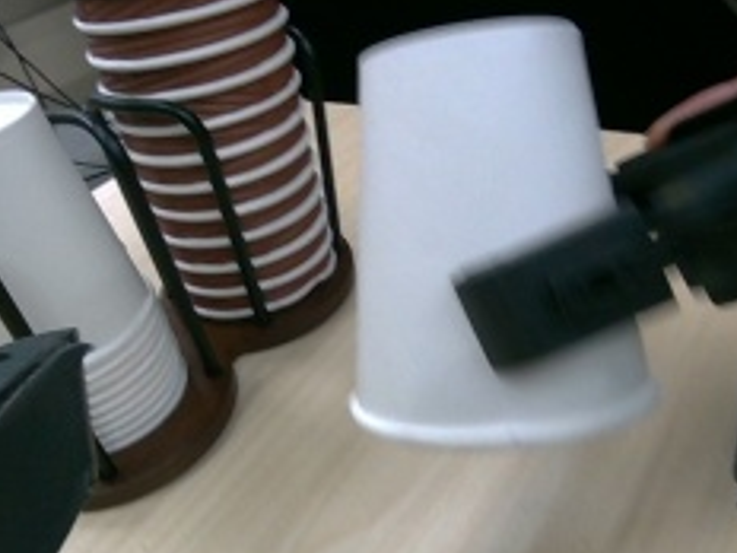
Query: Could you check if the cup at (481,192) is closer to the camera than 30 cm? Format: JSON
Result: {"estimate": true}
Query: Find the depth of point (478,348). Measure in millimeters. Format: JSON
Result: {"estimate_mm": 153}
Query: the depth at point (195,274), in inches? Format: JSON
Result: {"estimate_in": 13.0}
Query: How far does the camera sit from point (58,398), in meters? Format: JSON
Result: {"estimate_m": 0.078}
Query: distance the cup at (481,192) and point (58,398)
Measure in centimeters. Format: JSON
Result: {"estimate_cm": 10.2}
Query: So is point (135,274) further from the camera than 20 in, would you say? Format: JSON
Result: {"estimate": false}
